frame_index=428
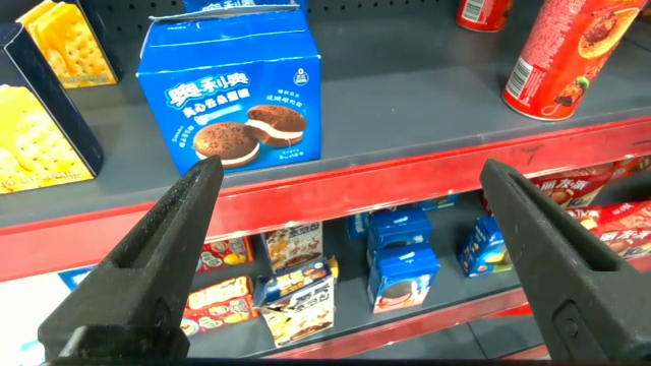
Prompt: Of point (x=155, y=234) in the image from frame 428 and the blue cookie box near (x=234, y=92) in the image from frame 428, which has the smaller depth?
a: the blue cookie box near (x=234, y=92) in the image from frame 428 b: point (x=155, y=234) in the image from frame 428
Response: b

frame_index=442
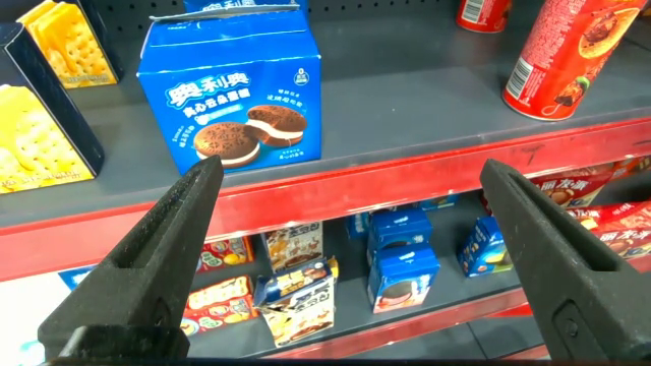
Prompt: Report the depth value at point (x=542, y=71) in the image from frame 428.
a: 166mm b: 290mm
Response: b

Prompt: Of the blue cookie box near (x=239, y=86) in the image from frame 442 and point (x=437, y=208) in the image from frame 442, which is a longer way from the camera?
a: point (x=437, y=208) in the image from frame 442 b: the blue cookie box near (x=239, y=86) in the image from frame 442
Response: a

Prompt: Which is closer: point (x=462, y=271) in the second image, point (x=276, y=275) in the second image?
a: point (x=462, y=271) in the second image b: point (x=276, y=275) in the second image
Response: b

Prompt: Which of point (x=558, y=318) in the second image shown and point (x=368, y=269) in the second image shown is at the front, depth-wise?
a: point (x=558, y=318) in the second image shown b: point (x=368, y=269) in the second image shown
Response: a

